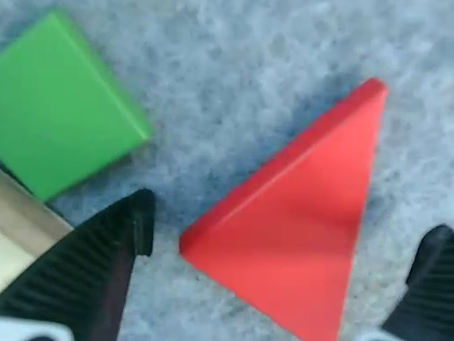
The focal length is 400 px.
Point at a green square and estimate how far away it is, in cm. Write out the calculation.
Position in the image: (48, 103)
Endpoints: (1, 52), (96, 171)
Span in the image = √((96 − 1)² + (171 − 52)²) = 152 px
Actual span ≈ 3.4 cm
Depth = focal length × actual span ÷ span in the image = 400 × 3.4 ÷ 152 = 8.9 cm
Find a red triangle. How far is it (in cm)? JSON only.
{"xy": [292, 234], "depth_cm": 10.7}
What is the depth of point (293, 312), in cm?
12.1
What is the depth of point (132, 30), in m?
0.094
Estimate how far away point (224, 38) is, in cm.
9.5
